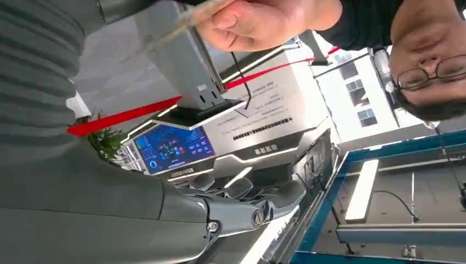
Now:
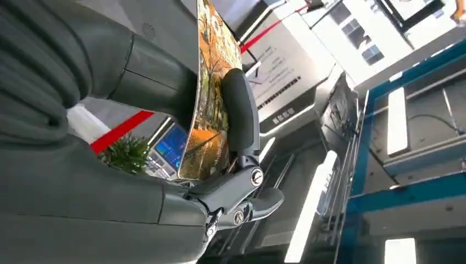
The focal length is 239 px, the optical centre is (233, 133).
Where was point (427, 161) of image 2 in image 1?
[375, 238]
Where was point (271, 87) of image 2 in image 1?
[263, 119]
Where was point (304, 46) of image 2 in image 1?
[304, 92]
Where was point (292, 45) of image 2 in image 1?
[292, 88]
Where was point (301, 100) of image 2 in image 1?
[286, 140]
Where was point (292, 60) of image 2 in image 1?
[289, 101]
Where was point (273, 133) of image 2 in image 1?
[251, 163]
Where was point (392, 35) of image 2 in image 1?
[383, 108]
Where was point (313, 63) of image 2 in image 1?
[307, 110]
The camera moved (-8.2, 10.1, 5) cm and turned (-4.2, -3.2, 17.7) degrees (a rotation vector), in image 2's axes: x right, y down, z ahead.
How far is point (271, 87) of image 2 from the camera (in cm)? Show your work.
Same point in image 1: (263, 119)
Lens distortion: small
Corrected for the turn = (263, 119) rotated by (4.2, 3.2, -17.7) degrees = (268, 91)
Parallax in y = 91 − 87 = 4 px, too small to triangulate
Depth by eye ≈ 614.4 cm
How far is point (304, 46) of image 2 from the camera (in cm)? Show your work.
Same point in image 1: (304, 92)
Lens distortion: small
Corrected for the turn = (304, 92) rotated by (4.2, 3.2, -17.7) degrees = (301, 51)
Parallax in y = 51 − 46 = 5 px, too small to triangulate
Depth by eye ≈ 536.3 cm
